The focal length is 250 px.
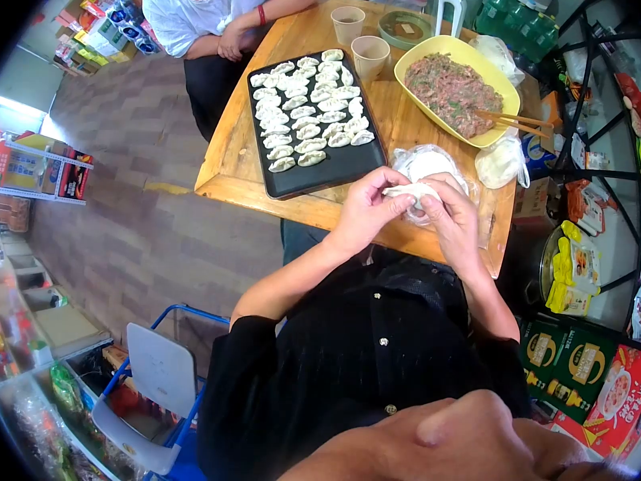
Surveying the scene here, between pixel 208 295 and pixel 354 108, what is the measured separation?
108.6 cm

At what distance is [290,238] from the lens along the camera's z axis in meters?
0.545

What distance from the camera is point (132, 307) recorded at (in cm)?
122.4

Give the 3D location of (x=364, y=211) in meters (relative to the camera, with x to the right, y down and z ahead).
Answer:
(0.052, -0.034, 0.285)

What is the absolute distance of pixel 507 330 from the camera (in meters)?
0.297

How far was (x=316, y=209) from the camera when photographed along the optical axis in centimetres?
44.6

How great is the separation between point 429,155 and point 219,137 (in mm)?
428

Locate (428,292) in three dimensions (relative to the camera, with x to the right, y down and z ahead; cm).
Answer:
(18.5, 9.0, 38.8)

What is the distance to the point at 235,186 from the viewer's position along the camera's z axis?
1.521ft

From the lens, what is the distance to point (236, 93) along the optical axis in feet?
1.543

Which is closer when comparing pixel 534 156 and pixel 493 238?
pixel 493 238

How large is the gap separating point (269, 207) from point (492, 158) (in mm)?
440

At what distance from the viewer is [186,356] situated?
0.717 m

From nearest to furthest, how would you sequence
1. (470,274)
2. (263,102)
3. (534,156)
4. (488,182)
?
(470,274)
(488,182)
(263,102)
(534,156)

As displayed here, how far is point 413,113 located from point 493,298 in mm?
379

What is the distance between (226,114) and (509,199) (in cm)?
64.7

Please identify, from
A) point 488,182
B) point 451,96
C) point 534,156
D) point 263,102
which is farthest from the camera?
point 534,156

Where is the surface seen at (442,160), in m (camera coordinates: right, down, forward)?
(0.223, -0.150, 0.398)

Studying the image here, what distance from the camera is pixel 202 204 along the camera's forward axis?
115.2 cm

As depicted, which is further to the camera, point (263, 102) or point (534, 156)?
point (534, 156)

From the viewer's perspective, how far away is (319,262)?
0.321 m

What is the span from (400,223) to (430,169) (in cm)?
11.6

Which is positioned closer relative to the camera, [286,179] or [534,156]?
[286,179]
